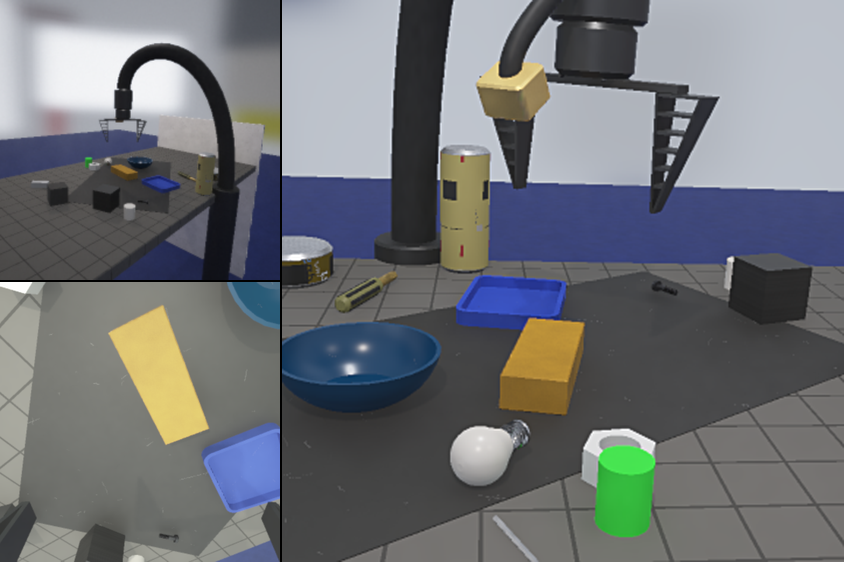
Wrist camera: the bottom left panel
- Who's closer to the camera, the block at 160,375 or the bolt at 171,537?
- The block
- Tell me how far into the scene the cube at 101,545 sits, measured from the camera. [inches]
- Roughly 11.9 inches
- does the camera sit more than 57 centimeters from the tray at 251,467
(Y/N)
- N
